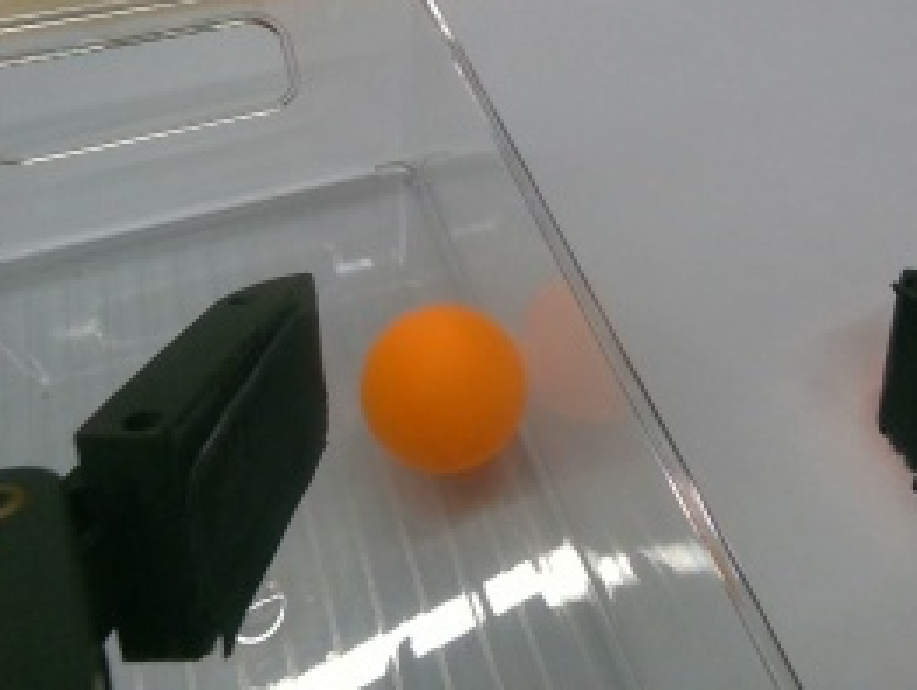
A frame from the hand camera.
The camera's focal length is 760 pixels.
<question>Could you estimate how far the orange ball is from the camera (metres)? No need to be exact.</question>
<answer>0.17 metres</answer>
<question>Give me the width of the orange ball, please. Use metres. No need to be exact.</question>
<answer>0.04 metres</answer>
